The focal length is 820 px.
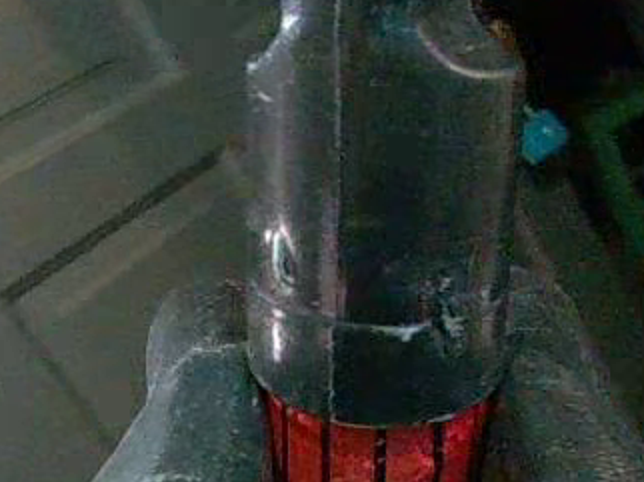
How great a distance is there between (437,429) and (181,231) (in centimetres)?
69.8

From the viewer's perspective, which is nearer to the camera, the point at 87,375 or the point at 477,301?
the point at 477,301

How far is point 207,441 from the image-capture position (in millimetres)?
66

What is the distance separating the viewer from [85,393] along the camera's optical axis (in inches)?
26.35

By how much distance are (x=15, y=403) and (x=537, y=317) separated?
0.626 metres

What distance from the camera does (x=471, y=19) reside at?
6.3cm

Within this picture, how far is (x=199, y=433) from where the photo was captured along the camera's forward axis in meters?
0.067

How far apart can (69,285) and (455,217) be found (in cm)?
66.0

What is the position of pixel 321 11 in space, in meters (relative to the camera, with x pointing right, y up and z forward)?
(0.000, 0.017, 0.062)

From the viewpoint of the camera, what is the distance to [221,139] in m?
0.789

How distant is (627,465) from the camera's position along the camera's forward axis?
0.209 feet

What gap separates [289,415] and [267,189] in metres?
0.019

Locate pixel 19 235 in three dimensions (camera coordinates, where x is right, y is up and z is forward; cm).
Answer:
(-24.9, 0.4, 66.5)

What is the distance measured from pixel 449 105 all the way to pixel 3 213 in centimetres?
65.8

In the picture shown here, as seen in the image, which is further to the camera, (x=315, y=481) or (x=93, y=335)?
(x=93, y=335)

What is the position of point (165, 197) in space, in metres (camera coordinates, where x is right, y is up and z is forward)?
(-0.144, 0.039, 0.749)

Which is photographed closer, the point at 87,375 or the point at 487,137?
the point at 487,137

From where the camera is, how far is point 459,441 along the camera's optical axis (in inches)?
2.70

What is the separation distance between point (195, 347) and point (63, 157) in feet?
2.166

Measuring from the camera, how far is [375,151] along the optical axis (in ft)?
0.199

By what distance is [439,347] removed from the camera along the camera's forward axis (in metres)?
0.064
